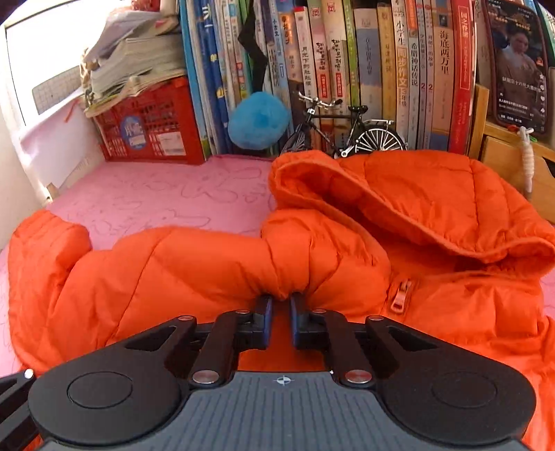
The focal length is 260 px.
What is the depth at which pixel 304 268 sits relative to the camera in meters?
0.148

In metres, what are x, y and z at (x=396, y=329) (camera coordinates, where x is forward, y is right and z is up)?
(0.080, 0.039, -0.031)

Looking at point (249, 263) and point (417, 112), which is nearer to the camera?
point (249, 263)

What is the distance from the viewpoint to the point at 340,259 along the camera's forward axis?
0.153 metres

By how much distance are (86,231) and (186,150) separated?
223mm

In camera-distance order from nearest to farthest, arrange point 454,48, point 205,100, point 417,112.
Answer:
1. point 454,48
2. point 417,112
3. point 205,100

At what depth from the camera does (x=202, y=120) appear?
339mm

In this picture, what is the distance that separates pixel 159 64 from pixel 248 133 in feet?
0.623

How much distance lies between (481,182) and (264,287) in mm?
211

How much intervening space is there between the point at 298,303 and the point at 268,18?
1.043ft

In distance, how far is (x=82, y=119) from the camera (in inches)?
17.15

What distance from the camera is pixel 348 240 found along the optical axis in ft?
0.531

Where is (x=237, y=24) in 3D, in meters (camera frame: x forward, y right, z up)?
(0.238, -0.059, 0.270)

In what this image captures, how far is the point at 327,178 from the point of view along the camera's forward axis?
17.4 cm

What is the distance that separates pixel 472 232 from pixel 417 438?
166 millimetres

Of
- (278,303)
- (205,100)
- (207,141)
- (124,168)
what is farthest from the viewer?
(124,168)

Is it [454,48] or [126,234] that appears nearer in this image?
[454,48]

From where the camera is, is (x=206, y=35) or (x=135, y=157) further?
(x=135, y=157)

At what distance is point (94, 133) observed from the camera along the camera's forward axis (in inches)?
18.82

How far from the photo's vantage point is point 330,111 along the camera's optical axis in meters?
0.289

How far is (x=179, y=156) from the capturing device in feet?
1.292

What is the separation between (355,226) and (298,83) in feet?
0.722

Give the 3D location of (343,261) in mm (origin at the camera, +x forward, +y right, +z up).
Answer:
(151, 35, -13)
